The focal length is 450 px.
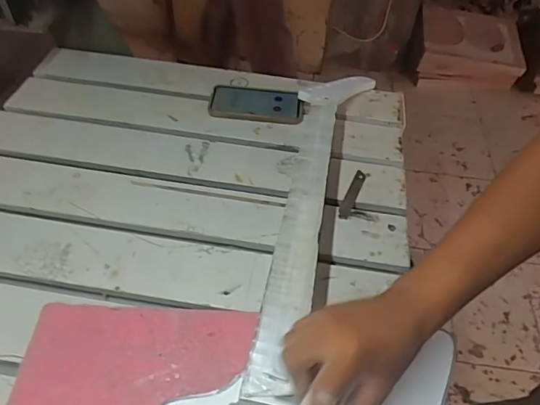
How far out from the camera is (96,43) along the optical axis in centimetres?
85.2

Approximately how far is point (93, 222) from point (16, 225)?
0.334ft

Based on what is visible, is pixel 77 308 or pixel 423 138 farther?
pixel 423 138

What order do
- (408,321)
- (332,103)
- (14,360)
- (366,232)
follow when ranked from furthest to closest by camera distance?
(332,103) → (366,232) → (14,360) → (408,321)

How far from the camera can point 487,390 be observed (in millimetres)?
1287

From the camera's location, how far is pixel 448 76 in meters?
2.060

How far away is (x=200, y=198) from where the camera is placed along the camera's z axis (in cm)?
65.8

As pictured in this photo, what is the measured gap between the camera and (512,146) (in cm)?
191.1

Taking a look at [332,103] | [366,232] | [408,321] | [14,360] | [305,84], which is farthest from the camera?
[305,84]

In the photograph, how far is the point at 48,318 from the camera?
515 mm

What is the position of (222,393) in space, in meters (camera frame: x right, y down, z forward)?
(-0.045, 0.181, 0.423)

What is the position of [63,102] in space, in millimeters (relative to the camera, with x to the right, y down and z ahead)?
(-355, -171, 768)

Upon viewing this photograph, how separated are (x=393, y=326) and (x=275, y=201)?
32.1cm

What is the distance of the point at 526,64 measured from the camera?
205.5 centimetres

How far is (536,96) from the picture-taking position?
2.061 m

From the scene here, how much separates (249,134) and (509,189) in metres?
0.453

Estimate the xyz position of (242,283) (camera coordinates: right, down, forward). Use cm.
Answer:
(-3.6, 10.3, 57.1)

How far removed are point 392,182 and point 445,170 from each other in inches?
49.37

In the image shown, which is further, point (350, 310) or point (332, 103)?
point (332, 103)

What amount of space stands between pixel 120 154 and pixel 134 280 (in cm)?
23.4

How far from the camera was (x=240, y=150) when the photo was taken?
0.727m

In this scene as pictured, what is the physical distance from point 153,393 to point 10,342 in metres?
0.183

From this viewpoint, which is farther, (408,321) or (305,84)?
(305,84)
